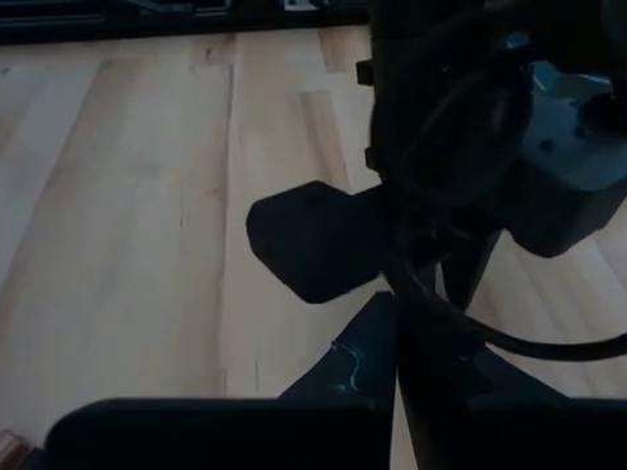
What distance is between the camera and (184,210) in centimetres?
31.5

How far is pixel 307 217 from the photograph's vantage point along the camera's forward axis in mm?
178

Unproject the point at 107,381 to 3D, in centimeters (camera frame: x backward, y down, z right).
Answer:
(-23.7, 7.9, -11.0)

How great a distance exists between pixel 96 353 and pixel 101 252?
74 millimetres

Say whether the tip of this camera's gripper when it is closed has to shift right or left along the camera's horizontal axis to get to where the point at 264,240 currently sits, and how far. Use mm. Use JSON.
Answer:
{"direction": "left", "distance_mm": 40}

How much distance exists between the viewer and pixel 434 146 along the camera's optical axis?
164mm

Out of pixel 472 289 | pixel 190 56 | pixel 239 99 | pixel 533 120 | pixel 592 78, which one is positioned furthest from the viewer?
pixel 190 56

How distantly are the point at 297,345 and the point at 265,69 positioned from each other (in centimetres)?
30.4

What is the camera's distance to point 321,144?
0.357 metres

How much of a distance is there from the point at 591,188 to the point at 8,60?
0.550 metres

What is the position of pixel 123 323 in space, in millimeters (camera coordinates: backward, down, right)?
(-260, 52, -111)

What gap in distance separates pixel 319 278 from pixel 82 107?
346mm

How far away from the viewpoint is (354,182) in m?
0.326

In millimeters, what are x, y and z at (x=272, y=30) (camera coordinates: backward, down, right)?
(-492, -234, -46)

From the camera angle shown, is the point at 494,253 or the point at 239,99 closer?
the point at 494,253

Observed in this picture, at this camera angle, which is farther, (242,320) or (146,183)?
(146,183)

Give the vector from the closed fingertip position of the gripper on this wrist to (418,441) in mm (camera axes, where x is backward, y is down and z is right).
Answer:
(27, 21, 0)

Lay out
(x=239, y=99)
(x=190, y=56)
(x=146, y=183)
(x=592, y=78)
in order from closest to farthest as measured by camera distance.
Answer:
(x=592, y=78) < (x=146, y=183) < (x=239, y=99) < (x=190, y=56)

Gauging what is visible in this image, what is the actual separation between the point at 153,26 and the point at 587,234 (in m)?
0.495

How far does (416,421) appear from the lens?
0.267 feet

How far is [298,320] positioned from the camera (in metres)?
0.254

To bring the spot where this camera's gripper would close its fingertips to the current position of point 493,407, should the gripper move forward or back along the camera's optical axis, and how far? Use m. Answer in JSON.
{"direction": "back", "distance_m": 0.059}

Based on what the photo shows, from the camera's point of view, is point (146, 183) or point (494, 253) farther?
point (146, 183)

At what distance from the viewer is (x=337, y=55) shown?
0.451 metres

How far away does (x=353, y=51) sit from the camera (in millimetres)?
455

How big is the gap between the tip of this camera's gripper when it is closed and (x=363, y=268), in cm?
6.3

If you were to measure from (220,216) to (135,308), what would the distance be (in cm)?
8.4
